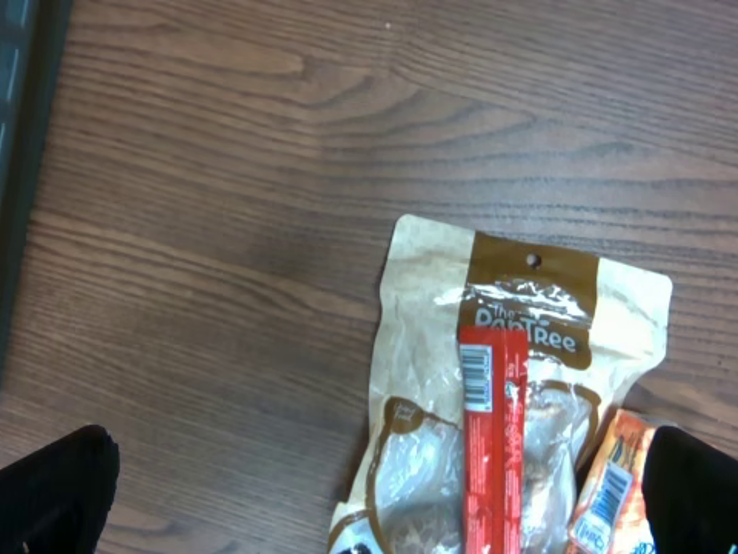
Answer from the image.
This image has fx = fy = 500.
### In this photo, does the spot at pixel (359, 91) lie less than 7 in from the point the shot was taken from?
no

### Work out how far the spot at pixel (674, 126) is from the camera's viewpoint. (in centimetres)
26.7 cm

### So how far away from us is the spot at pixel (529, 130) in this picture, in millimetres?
272 mm

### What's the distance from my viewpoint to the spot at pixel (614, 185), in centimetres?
27.1 cm

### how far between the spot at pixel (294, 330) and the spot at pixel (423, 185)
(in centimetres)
10.9 cm

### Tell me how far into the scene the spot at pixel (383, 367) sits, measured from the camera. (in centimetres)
27.6 cm

